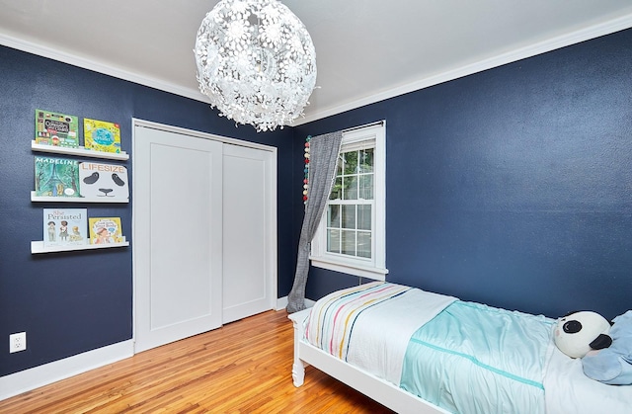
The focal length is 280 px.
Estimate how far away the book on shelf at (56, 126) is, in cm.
214.6
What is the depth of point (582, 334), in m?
1.43
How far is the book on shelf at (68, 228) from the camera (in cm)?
217.6
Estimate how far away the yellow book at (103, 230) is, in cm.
235.0
